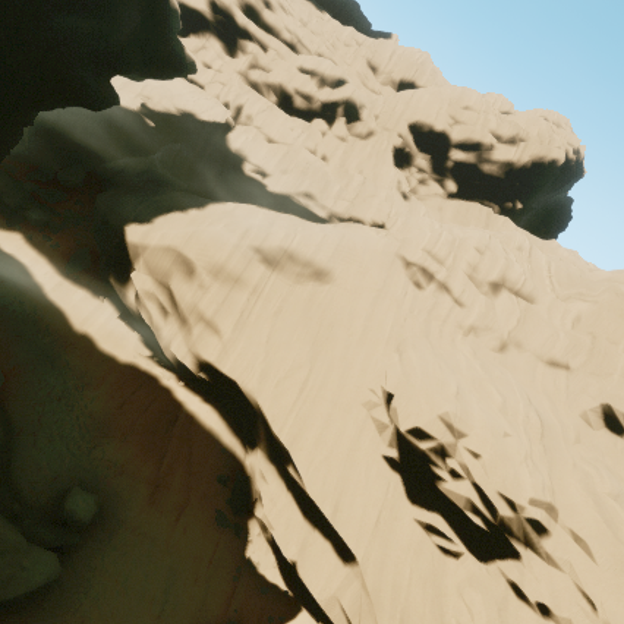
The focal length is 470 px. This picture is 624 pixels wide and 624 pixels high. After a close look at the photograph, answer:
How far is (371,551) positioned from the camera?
18.6 m

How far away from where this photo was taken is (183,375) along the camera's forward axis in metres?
24.8

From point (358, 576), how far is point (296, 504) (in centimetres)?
370

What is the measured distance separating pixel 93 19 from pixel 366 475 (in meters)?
19.0

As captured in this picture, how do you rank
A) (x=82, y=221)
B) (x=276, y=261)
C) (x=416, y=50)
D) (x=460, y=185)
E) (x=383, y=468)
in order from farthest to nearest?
(x=416, y=50) > (x=460, y=185) > (x=82, y=221) > (x=276, y=261) > (x=383, y=468)

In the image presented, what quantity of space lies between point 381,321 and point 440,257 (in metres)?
5.21

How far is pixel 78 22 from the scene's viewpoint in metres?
13.0

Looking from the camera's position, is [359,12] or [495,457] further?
[359,12]

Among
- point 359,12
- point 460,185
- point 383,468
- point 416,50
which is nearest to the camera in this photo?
point 383,468

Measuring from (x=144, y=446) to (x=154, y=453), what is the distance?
0.60m

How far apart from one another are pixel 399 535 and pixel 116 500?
37.0ft

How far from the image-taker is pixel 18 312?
22752 mm

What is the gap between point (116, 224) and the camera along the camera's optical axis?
1021 inches

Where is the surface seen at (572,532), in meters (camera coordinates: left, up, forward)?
(-9.06, -7.70, 17.86)

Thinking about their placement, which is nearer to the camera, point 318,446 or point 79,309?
point 318,446

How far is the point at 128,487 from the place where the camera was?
19.5m

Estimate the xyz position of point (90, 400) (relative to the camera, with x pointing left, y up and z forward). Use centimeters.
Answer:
(1049, -414, 2153)

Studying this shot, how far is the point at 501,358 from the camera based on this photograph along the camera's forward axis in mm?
24611

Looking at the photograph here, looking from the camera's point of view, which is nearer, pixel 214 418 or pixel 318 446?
pixel 318 446

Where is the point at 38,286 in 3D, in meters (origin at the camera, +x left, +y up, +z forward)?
(15.46, 1.46, 25.21)

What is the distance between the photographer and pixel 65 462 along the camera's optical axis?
1843 cm

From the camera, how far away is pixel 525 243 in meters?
30.0

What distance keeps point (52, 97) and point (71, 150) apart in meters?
19.6
